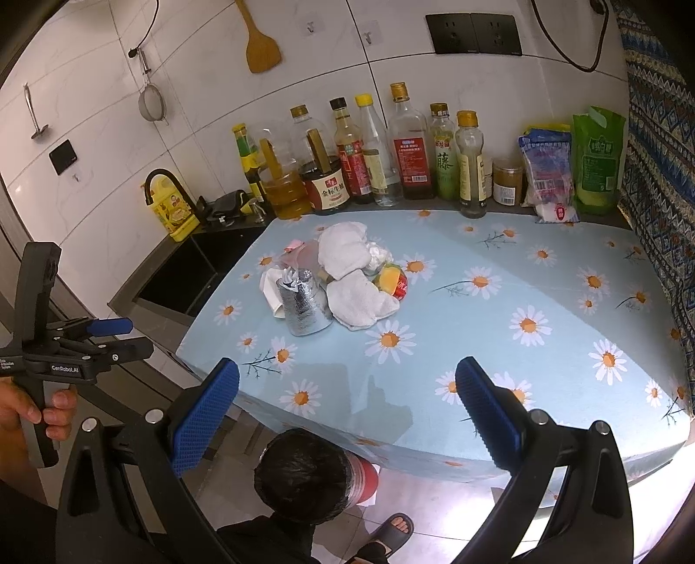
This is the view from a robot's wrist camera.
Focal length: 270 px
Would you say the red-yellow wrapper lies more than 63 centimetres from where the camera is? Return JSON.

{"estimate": false}

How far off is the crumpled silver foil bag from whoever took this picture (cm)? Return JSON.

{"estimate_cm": 34.9}

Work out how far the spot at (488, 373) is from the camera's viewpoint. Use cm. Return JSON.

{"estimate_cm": 26.0}

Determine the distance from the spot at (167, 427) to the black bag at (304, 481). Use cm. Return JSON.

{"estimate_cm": 74.1}

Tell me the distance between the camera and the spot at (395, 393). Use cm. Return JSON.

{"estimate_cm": 28.2}

